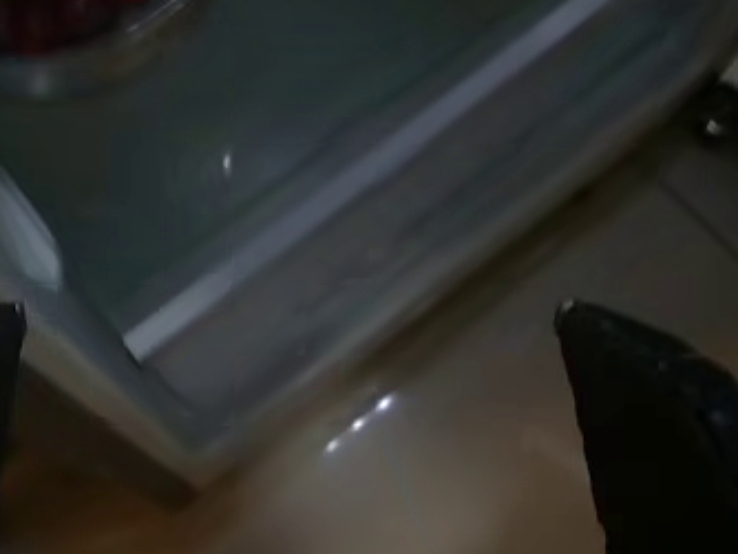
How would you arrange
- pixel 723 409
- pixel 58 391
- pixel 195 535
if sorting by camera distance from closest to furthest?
pixel 723 409 → pixel 58 391 → pixel 195 535

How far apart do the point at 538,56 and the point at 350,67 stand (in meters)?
0.092

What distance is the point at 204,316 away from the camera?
0.403 meters

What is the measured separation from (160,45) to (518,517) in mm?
431

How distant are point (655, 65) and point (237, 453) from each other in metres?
0.387

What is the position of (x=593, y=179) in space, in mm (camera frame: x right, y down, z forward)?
(171, -76, 729)

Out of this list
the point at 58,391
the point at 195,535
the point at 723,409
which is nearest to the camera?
the point at 723,409

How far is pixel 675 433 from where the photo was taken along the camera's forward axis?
0.281ft

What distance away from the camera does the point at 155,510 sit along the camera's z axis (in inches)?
25.58

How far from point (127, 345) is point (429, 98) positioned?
0.178 m

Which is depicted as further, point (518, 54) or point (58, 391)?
point (518, 54)

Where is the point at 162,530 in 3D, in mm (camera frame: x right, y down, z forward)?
(-150, 184, 645)

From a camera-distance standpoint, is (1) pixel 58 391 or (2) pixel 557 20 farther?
(2) pixel 557 20

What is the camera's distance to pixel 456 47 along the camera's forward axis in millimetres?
431

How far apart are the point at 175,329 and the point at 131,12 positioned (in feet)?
0.456

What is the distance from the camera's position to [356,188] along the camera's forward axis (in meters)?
0.418

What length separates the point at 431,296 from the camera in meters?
0.621

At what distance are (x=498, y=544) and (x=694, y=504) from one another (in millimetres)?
595

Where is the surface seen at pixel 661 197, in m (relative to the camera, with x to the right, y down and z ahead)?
(0.221, -0.062, 0.727)

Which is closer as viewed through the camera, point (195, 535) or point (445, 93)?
point (445, 93)

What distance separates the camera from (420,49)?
1.410 feet

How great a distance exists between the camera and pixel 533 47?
44.0 cm

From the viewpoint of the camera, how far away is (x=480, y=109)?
17.42 inches
